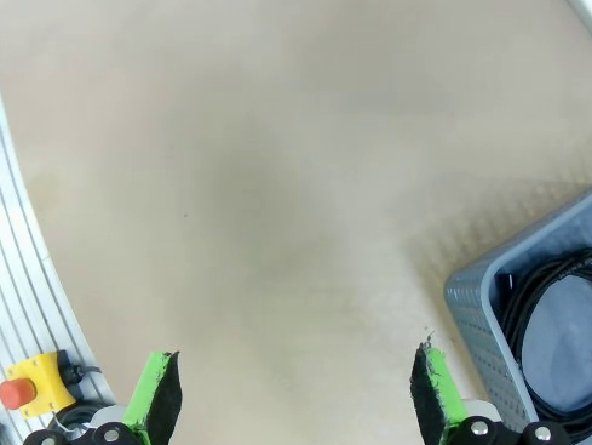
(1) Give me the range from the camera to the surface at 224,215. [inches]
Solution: 14.6
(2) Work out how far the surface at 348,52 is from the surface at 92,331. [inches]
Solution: 13.7
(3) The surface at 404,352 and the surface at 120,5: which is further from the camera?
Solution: surface at 120,5
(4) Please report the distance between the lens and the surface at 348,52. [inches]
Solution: 14.9
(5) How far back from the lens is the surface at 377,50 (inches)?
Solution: 14.9
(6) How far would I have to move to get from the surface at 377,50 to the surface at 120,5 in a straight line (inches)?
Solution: 10.8
